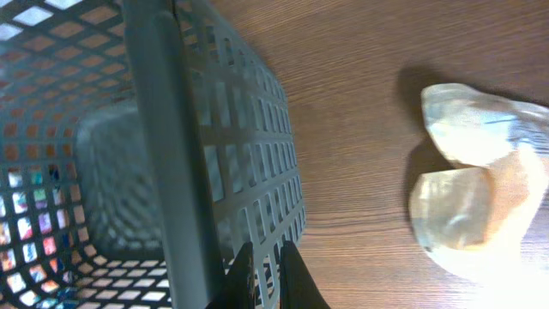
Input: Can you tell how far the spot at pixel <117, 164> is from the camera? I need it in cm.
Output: Maybe 42.3 cm.
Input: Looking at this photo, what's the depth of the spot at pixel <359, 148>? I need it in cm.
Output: Somewhere near 33.0 cm.
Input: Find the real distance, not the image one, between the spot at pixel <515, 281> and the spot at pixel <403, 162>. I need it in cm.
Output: Straight line: 16.1 cm.
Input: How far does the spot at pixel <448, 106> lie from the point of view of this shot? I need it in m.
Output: Estimated at 0.251 m.
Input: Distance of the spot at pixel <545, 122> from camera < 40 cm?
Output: Yes
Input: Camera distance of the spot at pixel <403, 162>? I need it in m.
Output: Approximately 0.314 m.
